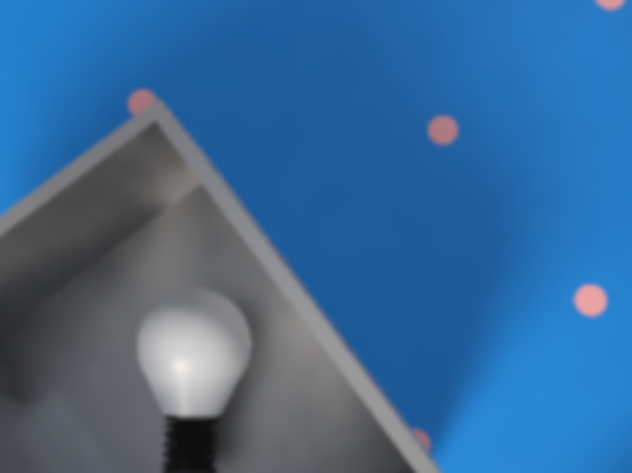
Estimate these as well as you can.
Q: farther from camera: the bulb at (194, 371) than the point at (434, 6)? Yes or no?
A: No.
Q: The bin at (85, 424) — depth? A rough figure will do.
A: 25 centimeters.
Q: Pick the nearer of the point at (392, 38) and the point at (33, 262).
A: The point at (33, 262).
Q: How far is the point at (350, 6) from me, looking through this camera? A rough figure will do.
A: 26 centimeters.
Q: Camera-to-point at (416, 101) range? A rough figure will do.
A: 26 centimeters.
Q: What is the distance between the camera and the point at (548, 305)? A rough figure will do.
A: 25 centimeters.
